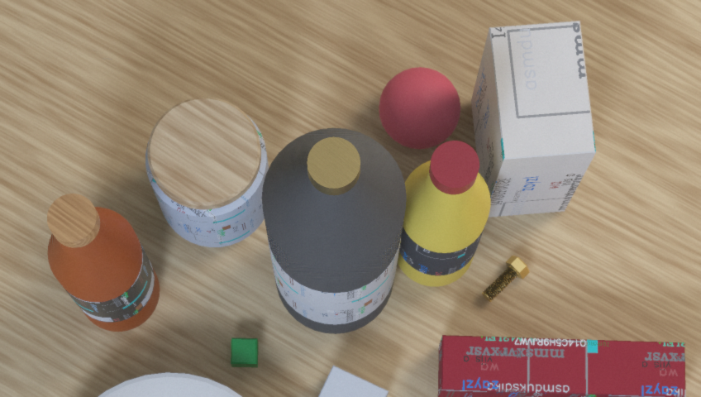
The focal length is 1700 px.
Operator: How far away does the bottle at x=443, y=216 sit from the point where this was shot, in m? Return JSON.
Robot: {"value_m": 1.09}
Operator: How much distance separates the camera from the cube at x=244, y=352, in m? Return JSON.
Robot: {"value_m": 1.22}
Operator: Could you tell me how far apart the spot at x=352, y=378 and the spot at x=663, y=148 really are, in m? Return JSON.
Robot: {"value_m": 0.30}
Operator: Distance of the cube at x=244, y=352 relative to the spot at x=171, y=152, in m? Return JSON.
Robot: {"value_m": 0.16}
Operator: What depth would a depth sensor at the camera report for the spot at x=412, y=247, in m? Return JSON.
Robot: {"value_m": 1.17}
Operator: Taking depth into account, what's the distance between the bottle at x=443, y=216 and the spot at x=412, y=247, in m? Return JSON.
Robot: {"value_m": 0.08}
